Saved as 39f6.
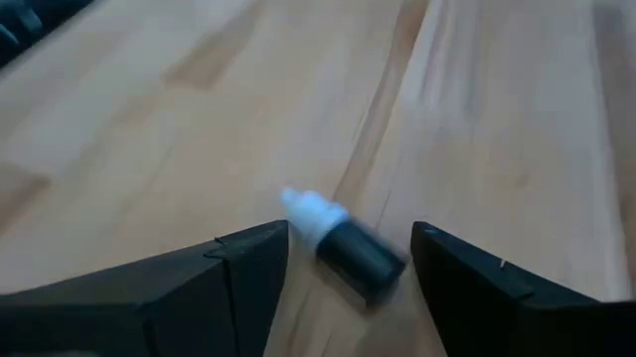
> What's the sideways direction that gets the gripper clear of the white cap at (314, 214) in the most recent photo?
Right
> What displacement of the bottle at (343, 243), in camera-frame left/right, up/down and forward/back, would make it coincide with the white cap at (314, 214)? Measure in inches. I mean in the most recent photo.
0.4 inches to the left, 0.3 inches up, 0.4 inches forward
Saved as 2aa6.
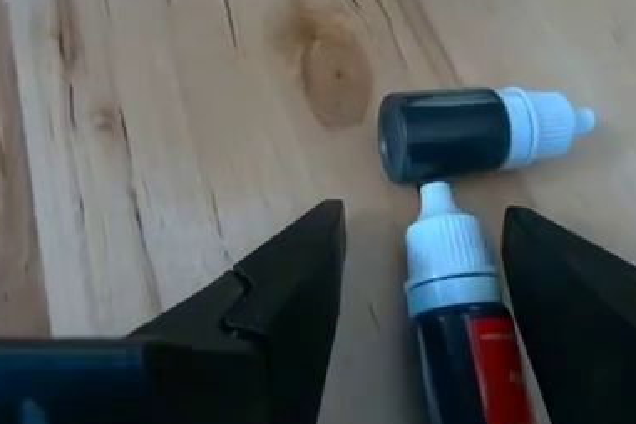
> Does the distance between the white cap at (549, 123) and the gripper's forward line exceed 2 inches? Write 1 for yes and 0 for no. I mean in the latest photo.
0
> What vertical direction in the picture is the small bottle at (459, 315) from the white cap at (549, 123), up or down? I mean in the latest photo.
Down
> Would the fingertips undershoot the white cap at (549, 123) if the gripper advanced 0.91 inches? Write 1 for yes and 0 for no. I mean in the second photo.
0
